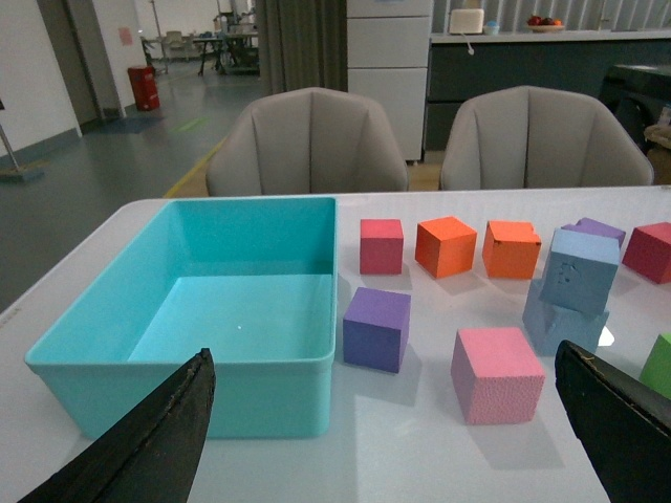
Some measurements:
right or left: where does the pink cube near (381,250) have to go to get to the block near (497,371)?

right

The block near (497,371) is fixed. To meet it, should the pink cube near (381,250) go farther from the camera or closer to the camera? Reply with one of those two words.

closer

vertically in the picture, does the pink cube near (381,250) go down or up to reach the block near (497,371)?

down

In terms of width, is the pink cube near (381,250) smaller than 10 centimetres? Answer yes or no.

yes

